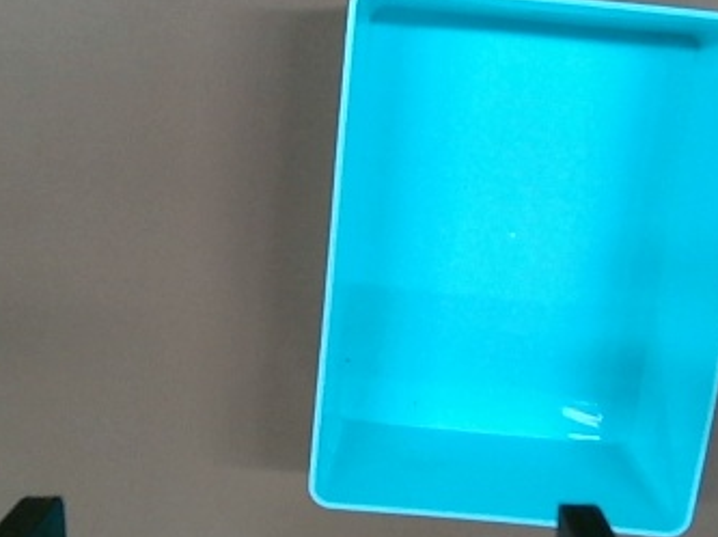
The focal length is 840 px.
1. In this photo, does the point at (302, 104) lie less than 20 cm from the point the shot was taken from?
Nope.
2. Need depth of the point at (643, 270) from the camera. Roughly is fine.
55 cm.
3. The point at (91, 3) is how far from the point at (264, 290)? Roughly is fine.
21 cm.
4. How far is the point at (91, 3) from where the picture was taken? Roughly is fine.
51 cm.
